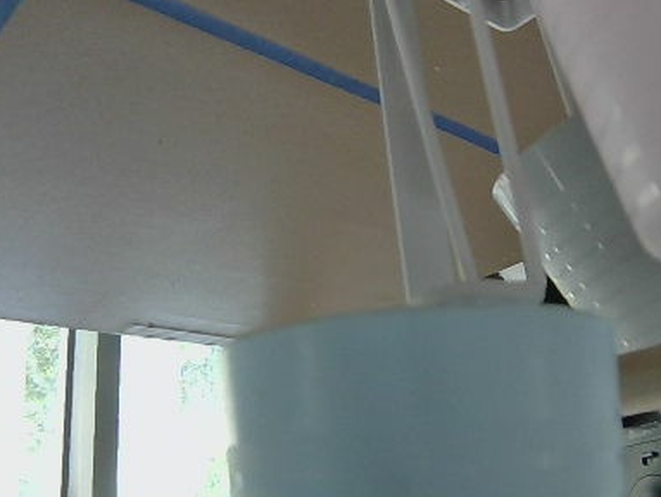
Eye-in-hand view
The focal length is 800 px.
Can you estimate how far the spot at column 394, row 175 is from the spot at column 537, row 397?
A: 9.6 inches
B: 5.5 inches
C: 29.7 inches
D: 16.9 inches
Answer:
B
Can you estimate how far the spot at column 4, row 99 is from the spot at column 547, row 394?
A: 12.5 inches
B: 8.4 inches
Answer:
A
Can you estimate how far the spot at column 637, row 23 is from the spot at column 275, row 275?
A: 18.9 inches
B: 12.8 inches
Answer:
A
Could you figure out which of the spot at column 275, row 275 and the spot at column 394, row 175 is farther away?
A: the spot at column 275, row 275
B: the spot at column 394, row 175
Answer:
A
